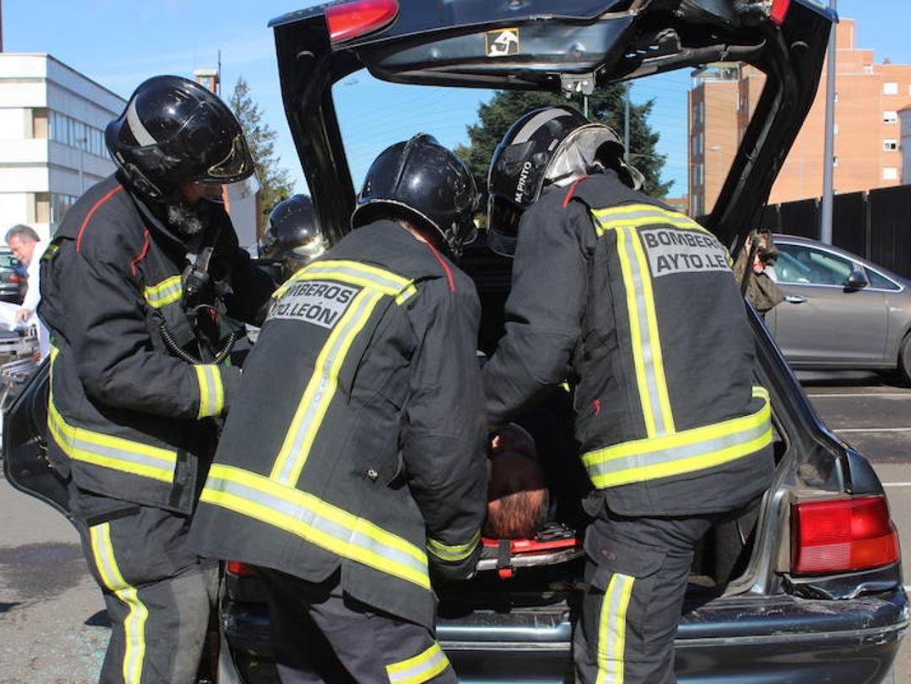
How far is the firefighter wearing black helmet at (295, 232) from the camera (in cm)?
479.7
